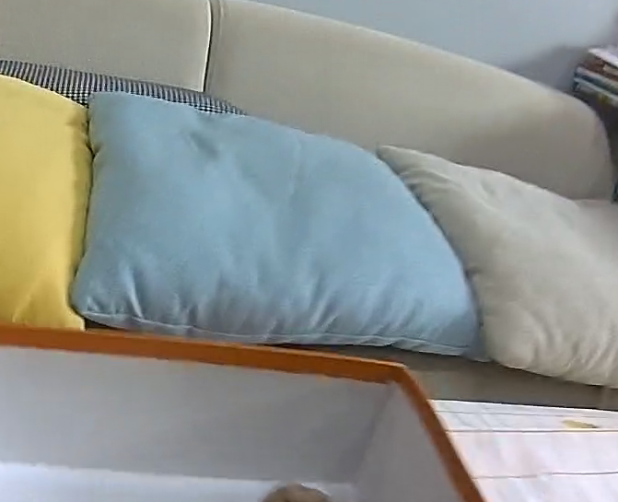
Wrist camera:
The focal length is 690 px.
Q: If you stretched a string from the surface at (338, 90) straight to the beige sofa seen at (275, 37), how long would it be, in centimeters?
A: About 15.1 cm.
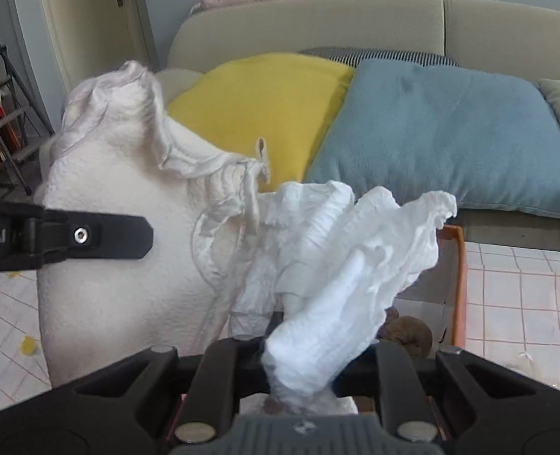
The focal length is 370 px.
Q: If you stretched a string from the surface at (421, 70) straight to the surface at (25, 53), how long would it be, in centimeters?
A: About 225.7 cm.
